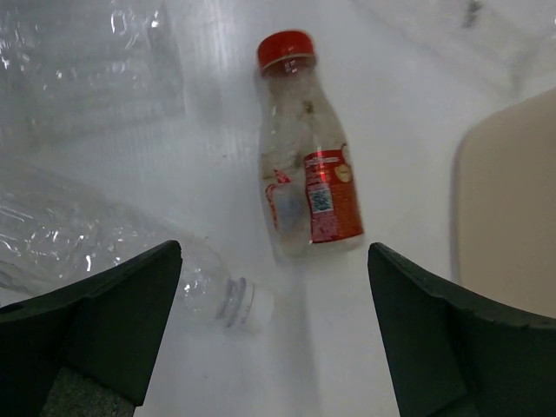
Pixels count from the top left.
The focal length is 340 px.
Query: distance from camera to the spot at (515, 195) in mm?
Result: 221mm
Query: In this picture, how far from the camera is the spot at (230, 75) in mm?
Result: 247mm
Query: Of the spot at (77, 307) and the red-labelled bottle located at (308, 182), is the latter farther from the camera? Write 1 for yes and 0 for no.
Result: 1
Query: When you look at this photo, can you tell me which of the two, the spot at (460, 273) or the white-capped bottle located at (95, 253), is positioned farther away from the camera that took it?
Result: The spot at (460, 273)
